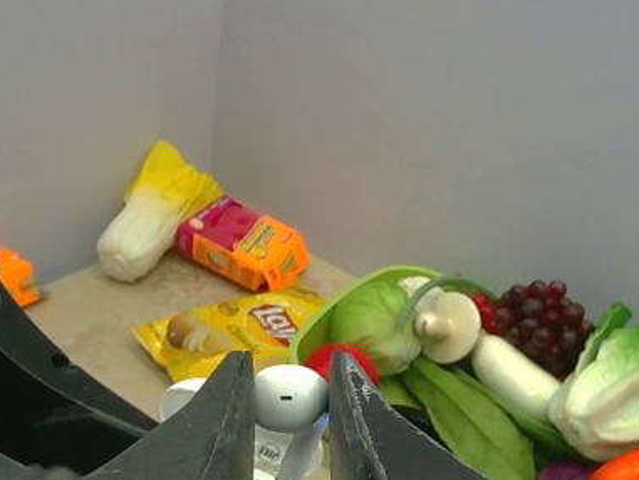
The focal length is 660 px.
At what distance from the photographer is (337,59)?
2.747ft

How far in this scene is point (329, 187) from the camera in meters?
0.905

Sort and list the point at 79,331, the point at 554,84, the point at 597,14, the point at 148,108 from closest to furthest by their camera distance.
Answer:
the point at 597,14
the point at 554,84
the point at 79,331
the point at 148,108

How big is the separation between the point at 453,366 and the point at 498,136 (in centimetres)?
25.6

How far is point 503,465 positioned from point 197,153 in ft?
2.085

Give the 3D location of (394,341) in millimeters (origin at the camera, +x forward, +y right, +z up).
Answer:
(672, 77, -104)

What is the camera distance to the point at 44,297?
787 mm

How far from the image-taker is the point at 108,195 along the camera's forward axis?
2.939 ft

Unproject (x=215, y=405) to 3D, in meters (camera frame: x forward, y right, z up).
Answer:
(0.105, -0.017, -0.027)

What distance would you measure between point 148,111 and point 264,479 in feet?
2.541

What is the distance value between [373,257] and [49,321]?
1.373 feet

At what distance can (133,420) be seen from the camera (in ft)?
0.677

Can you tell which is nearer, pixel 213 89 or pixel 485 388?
pixel 485 388

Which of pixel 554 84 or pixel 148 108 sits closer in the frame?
pixel 554 84

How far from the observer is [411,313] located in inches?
26.92

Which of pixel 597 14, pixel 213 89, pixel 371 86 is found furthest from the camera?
pixel 213 89

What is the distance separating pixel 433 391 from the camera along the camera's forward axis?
26.58 inches

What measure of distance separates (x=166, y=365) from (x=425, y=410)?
0.897 ft

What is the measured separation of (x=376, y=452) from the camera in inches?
3.40

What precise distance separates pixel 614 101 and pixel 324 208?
396mm

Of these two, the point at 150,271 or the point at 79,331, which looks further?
the point at 150,271

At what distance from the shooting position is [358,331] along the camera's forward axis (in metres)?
0.676

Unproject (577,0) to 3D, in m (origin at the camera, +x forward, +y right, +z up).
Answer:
(0.652, 0.247, 0.228)
